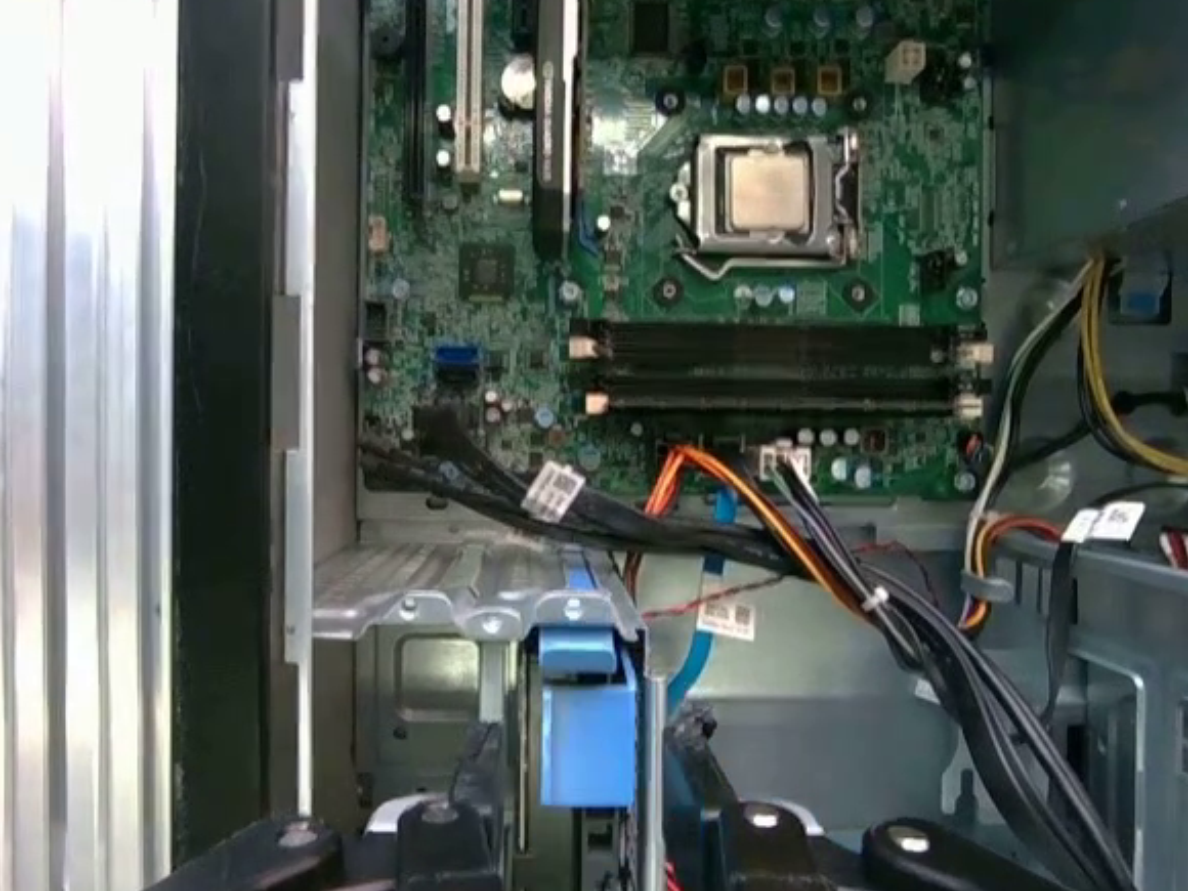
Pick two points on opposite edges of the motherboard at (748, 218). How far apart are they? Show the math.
Actual size: about 24.4 cm
Edge pixels: (367, 218), (986, 218)
Size in the image = 986 - 367 = 619 px
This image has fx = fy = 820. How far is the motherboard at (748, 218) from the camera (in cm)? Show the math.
Depth = focal length * actual size / size in the image = 820 * 24.4 / 619 = 32.3 cm
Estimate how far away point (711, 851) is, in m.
0.107
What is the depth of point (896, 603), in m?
0.267
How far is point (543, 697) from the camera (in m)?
0.179
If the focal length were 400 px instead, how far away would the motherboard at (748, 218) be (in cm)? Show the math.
Depth = focal length * actual size / size in the image = 400 * 24.4 / 619 = 15.8 cm
